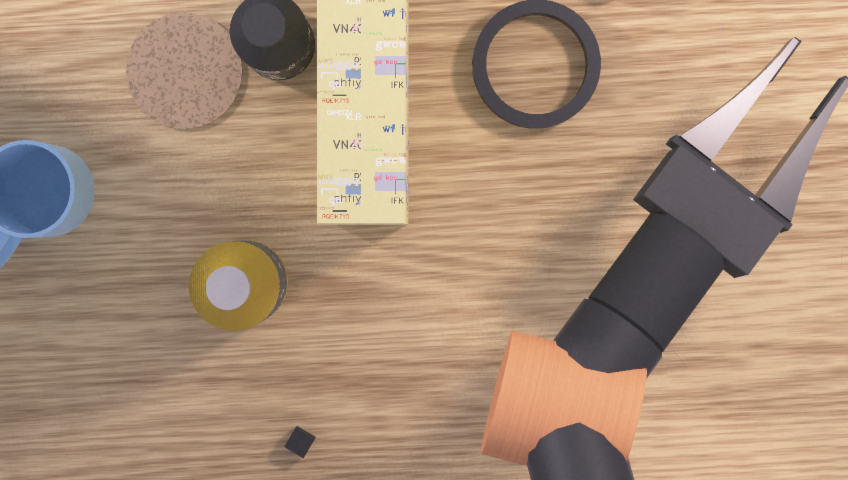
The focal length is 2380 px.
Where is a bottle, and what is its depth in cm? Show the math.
Location: (238, 284)
Edge pixels: (238, 241), (238, 330)
Apparent size = 330 - 241 = 89 px
Physical size ~ 6.3 cm
Depth = focal length * physical size / apparent size = 2380 * 6.3 / 89 = 168.5 cm
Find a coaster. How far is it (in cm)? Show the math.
Location: (183, 71)
Edge pixels: (126, 71), (241, 71)
Apparent size = 241 - 126 = 115 px
Physical size ~ 8.7 cm
Depth = focal length * physical size / apparent size = 2380 * 8.7 / 115 = 180.1 cm
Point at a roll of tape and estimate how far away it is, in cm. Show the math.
Location: (565, 19)
Edge pixels: (472, 64), (600, 64)
Apparent size = 600 - 472 = 128 px
Physical size ~ 9.6 cm
Depth = focal length * physical size / apparent size = 2380 * 9.6 / 128 = 178.5 cm
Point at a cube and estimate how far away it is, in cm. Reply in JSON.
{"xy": [300, 442], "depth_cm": 179.1}
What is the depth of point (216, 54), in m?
1.80
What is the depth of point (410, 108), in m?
1.81
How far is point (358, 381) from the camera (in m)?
1.81
